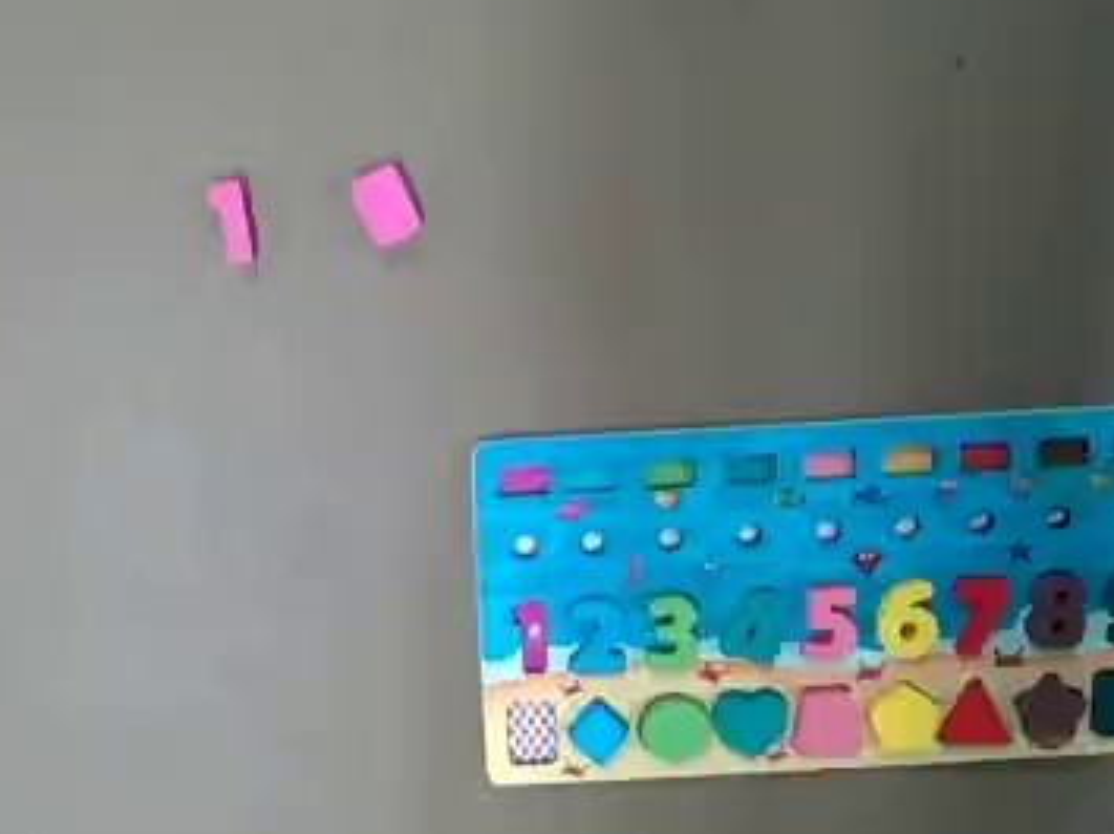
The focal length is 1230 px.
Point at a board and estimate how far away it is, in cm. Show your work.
Position in the image: (1018, 586)
Endpoints: (925, 415), (943, 764)
Span in the image = sqrt((943 - 925)^2 + (764 - 415)^2) = 349 px
Physical span: about 18.0 cm
Depth = focal length * physical span / span in the image = 1230 * 18.0 / 349 = 63.4 cm
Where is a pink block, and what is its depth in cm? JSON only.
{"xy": [382, 193], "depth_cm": 55.8}
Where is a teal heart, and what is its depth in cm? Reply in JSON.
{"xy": [750, 715], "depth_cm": 61.4}
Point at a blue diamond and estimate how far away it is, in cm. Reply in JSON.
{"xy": [599, 731], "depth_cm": 61.7}
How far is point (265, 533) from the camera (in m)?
0.603
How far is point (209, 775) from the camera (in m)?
0.630
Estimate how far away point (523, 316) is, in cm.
57.8
